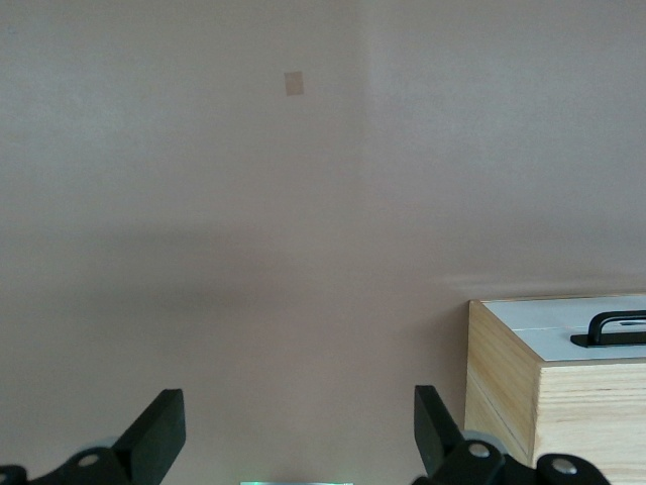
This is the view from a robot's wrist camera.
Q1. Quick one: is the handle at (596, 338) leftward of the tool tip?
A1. nope

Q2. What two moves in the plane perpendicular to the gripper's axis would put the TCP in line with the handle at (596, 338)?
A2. 31.6 cm right and 6.6 cm down

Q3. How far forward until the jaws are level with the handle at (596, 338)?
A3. around 27.1 cm

